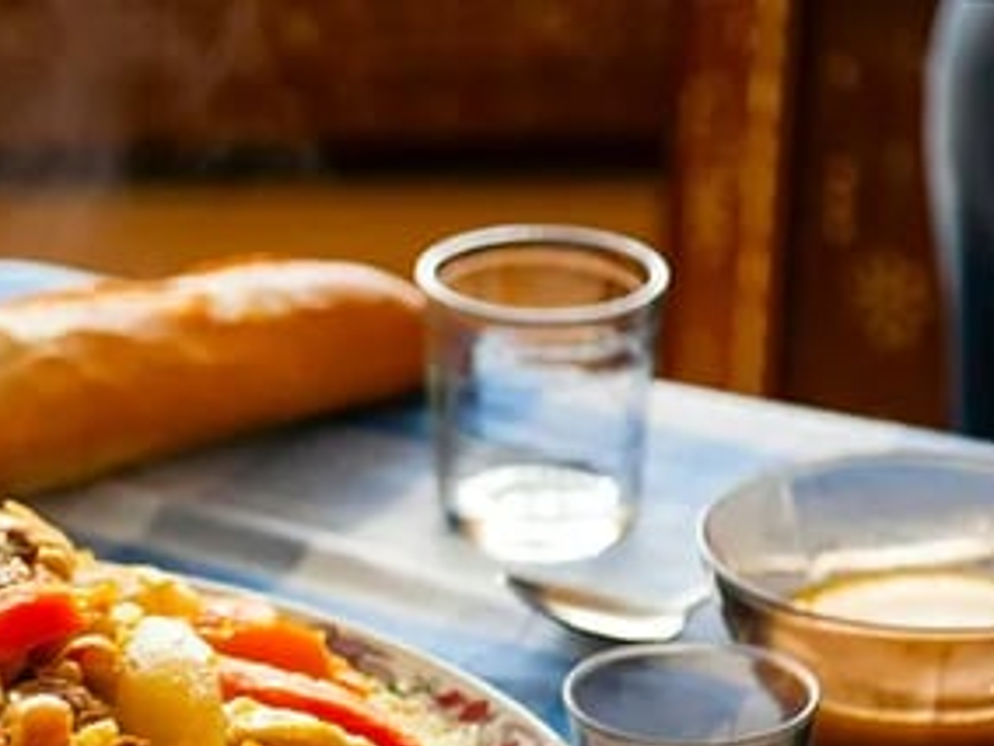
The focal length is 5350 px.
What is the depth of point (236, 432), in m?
1.73
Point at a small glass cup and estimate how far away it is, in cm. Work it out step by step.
Pixel: (540, 383)
Opposite edges: (537, 562), (544, 225)
Size in pixels = √((544 − 537)² + (562 − 225)²) = 337 px
True size ≈ 10.4 cm
Depth = focal length × true size ÷ size in pixels = 5350 × 10.4 ÷ 337 = 165.1 cm
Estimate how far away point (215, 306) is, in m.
1.73
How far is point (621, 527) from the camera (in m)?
1.65
